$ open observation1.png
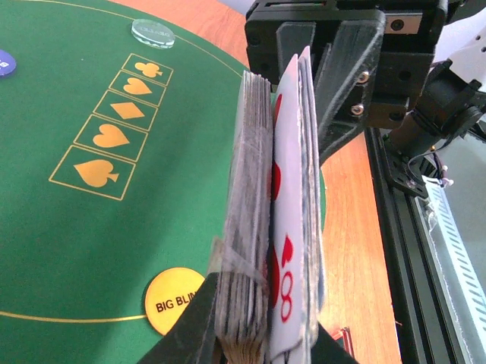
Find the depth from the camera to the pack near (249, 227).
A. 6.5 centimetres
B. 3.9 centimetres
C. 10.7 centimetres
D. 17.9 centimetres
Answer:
A
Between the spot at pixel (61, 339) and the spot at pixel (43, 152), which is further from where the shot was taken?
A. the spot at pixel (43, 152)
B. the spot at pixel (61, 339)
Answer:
A
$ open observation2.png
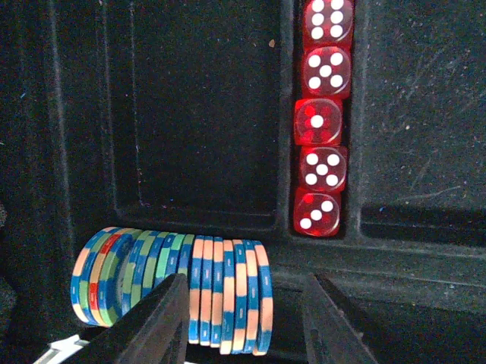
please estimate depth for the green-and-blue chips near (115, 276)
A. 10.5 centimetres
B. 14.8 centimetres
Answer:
A
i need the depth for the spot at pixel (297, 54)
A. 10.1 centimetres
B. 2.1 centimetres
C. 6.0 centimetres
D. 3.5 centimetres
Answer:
A
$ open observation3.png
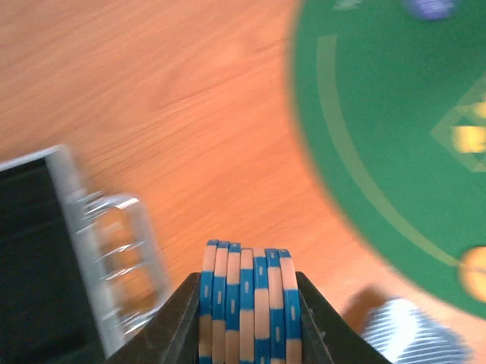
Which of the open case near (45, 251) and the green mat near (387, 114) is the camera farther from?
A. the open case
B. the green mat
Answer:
B
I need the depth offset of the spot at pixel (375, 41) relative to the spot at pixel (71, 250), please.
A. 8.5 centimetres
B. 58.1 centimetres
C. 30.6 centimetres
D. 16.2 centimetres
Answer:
A
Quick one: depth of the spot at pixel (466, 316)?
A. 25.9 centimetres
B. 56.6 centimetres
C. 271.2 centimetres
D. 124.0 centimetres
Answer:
A
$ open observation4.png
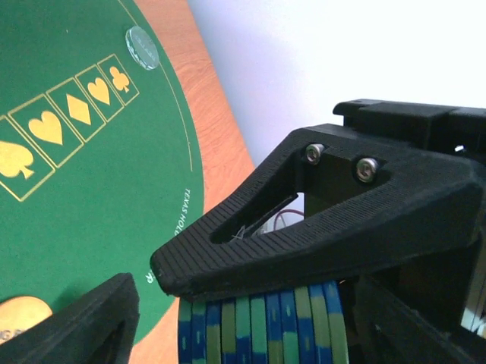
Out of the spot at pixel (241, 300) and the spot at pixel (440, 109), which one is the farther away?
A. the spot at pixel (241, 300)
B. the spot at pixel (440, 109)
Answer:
B
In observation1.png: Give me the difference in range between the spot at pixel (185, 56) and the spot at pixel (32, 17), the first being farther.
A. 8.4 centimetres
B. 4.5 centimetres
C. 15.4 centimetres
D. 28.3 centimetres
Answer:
A
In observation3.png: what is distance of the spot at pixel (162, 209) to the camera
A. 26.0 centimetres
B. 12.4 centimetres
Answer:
A
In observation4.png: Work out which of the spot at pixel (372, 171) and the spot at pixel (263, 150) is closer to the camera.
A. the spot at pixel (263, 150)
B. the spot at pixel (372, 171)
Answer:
B
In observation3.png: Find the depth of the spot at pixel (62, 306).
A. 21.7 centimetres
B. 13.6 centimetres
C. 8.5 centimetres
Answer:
A
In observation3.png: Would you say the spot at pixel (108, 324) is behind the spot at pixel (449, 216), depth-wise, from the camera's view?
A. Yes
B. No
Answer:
B
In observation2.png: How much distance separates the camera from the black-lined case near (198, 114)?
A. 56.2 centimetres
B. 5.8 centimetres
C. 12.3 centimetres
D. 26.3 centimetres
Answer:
C
